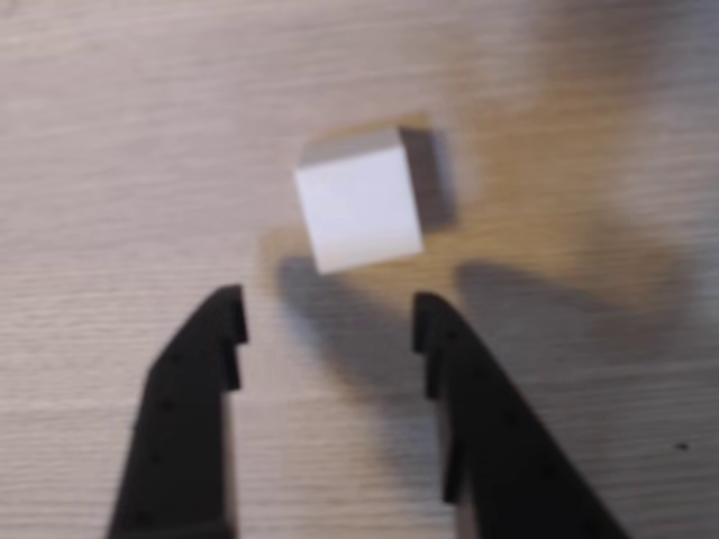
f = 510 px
(1) Say the depth of point <151, 484>. I need it in cm. Digits only.
Solution: 6.5
(2) For this image, determine the depth of point <504, 396>. I need it in cm. Digits only.
Solution: 8.3
(3) What depth would a depth sensor at the camera report for point <146, 472>? I need it in cm. Digits only.
Solution: 6.7
(4) Depth of point <179, 509> from the viewer? I need it in cm. Digits only.
Solution: 6.1
